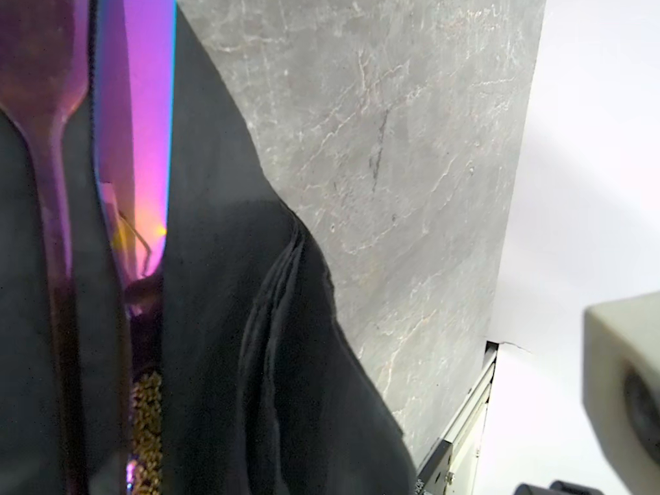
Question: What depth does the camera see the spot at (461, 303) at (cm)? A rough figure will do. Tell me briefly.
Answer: Seen from the camera, the spot at (461, 303) lies at a depth of 41 cm.

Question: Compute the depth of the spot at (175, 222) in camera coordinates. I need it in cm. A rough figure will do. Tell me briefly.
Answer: Seen from the camera, the spot at (175, 222) lies at a depth of 11 cm.

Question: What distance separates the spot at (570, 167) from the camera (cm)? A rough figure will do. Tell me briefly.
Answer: The spot at (570, 167) sits 53 cm from the camera.

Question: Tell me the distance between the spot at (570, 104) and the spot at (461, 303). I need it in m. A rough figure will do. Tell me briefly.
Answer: Measured point to point, the spot at (570, 104) and the spot at (461, 303) are 0.26 m apart.

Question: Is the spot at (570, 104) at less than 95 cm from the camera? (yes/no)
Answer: Yes

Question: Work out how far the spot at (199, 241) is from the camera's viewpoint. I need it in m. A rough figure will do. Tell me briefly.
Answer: Along the camera's viewing axis, the spot at (199, 241) is 0.12 m out.

